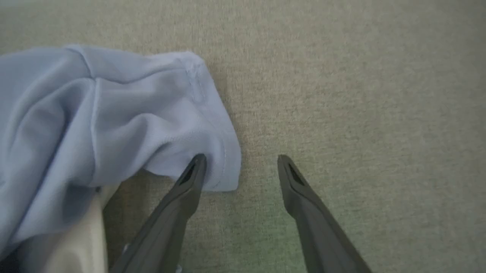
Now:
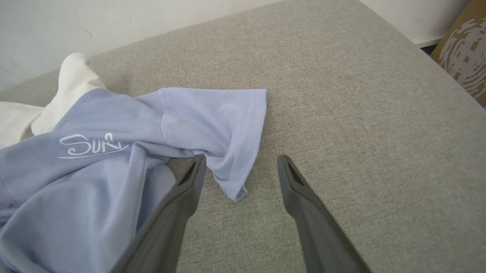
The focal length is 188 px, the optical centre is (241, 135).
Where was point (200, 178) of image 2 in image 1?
on the gripper
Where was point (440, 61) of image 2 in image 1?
out of view
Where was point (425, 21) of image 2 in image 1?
out of view
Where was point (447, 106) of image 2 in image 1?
out of view
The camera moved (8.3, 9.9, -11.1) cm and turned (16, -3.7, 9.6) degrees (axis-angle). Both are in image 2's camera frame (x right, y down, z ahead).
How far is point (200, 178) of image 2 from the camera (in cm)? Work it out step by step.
Same point in image 1: it moves with the camera, so can't triangulate
Depth ≈ 9.5 cm
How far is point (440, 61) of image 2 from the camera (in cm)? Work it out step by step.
Same point in image 1: out of view, so can't triangulate
Depth ≈ 60.5 cm
